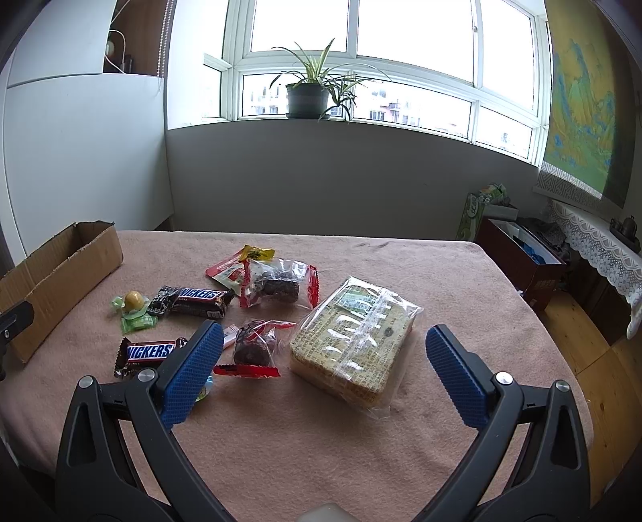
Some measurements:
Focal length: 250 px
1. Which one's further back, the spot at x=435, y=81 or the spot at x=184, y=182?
The spot at x=435, y=81.
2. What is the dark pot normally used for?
It is used for holding soil and growing a plant.
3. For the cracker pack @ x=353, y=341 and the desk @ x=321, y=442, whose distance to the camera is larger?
The cracker pack.
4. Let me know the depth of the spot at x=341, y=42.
106.8 centimeters.
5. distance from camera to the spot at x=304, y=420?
14.9 centimeters.
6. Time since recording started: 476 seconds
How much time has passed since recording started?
476 seconds
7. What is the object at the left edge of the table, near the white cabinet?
It is an open brown cardboard box.
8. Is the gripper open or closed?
The gripper is open.
